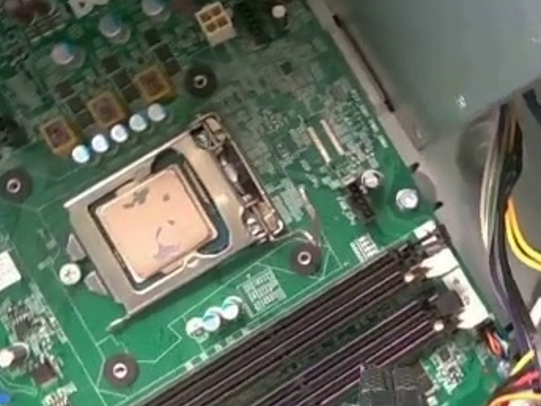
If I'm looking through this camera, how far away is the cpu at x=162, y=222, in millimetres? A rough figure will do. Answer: About 215 mm.
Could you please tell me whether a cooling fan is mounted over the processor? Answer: No, there is no fan mounted over the processor.
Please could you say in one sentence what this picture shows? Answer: The picture shows the inside of a computer, with an exposed processor on a green motherboard.
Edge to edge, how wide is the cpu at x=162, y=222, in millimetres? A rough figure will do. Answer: Close to 33 mm.
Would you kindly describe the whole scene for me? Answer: A green circuit board sits inside a grey metal enclosure, with a processor held in a metal frame near the middle. Long dark memory slots run diagonally along the lower part of the board. On the right, a bundle of cables including yellow and black wires hangs beside the board.
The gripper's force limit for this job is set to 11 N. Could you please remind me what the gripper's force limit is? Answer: It is 11 N.
